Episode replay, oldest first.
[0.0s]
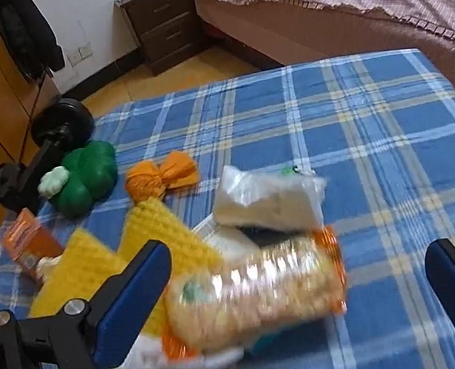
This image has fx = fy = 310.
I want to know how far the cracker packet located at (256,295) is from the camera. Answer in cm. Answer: About 14.2 cm.
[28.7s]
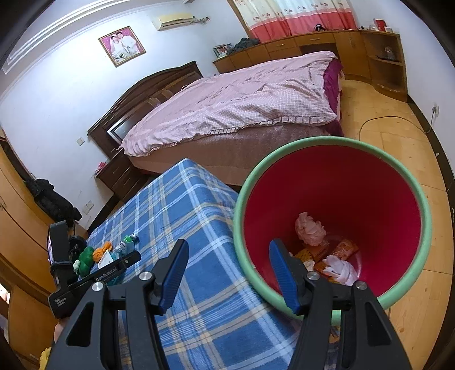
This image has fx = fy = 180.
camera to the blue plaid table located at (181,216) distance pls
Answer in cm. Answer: About 29.8 cm.
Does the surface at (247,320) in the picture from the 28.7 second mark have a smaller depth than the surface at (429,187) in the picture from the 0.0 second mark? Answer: Yes.
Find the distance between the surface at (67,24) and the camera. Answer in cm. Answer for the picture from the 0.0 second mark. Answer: About 164.0 cm.
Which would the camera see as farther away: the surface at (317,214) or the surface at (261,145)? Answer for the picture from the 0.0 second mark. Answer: The surface at (261,145).
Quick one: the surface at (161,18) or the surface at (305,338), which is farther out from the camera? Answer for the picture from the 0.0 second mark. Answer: The surface at (161,18).
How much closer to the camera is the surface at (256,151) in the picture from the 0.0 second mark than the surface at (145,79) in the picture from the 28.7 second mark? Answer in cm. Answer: 157.0 cm.
